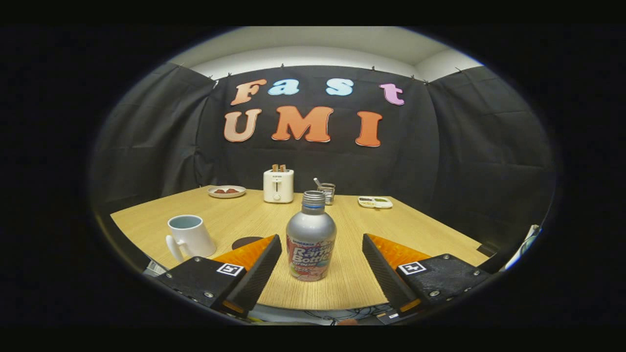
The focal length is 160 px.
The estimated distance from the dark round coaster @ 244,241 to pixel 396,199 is 0.857 m.
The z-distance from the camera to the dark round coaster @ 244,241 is 0.314 m.
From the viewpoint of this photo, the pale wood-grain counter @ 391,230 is 0.408 m away.
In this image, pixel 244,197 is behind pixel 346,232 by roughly 0.308 m.
